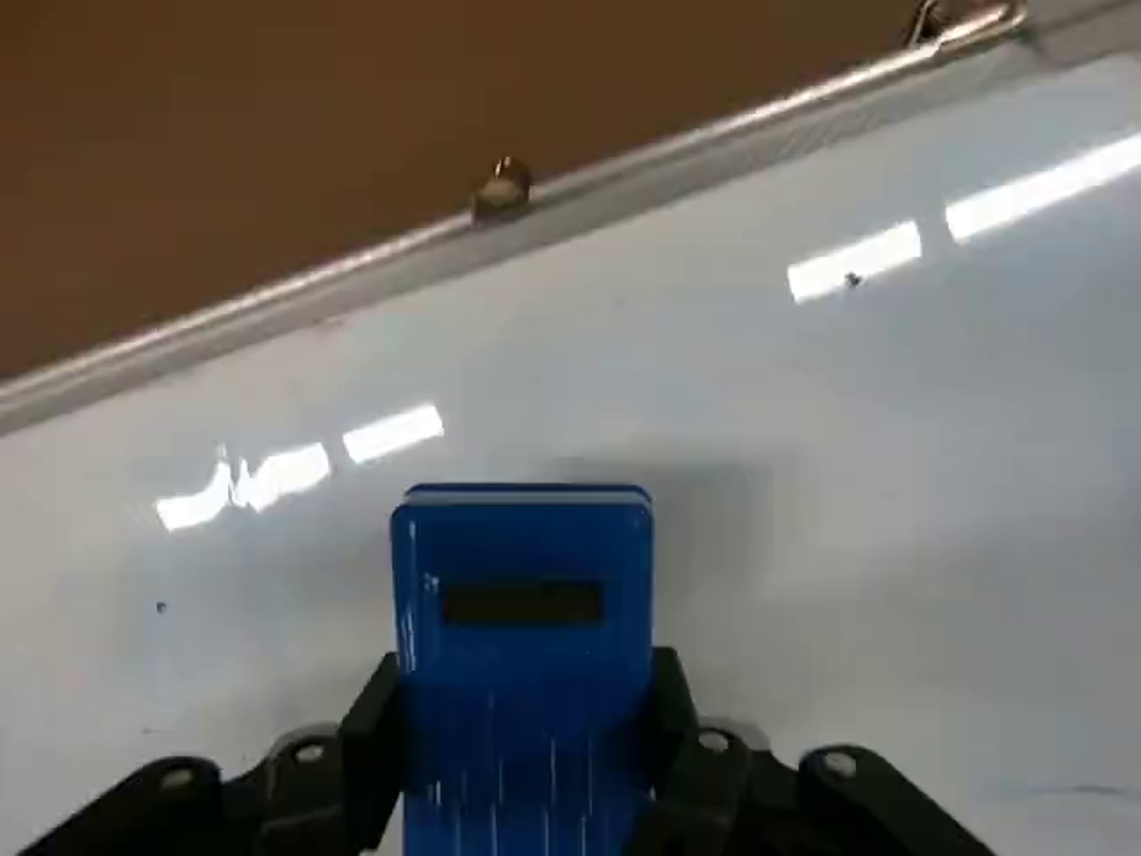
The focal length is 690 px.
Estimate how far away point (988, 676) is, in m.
0.173
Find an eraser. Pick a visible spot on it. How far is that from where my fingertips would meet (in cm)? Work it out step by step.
Where the fingertips would meet: pixel (535, 673), depth ~ 15.6 cm
Eraser: pixel (525, 605), depth ~ 12.7 cm
Forward = object depth - fingertip depth = 12.7 - 15.6 = -2.9 cm
Right of the fingertips ~ 0.0 cm
Down from the fingertips ~ -2.2 cm
Straight-line distance = sqrt(forward**2 + right**2 + down**2) = sqrt((-2.9)**2 + 0.0**2 + (-2.2)**2) = 3.6 cm
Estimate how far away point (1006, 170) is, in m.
0.166
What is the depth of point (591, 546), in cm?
12.6
